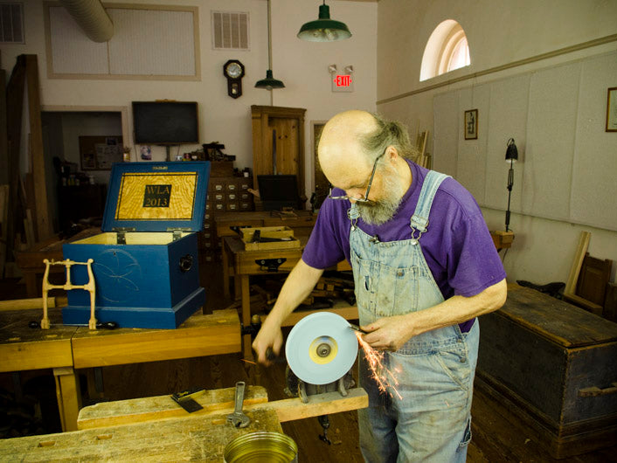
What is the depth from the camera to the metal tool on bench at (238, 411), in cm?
131.9
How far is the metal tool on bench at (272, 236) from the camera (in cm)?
373.4
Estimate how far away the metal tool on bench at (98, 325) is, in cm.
191.3
